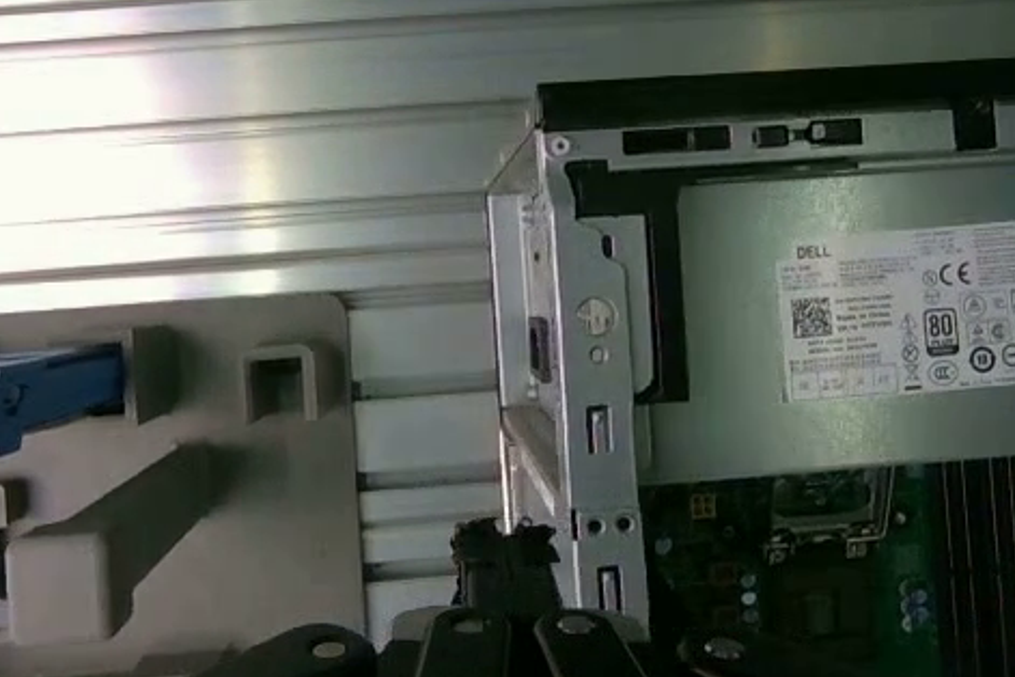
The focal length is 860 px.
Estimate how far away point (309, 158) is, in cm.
37.1
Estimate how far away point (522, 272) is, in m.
0.361
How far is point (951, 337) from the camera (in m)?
0.219
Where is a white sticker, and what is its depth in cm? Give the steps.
Pixel: (953, 307)
Edge pixels: (919, 231), (932, 390)
Span in pixels = √((932 - 919)² + (390 - 231)²) = 160 px
Actual span ≈ 4.1 cm
Distance = focal length · actual span / span in pixels = 860 · 4.1 / 160 = 22.0 cm
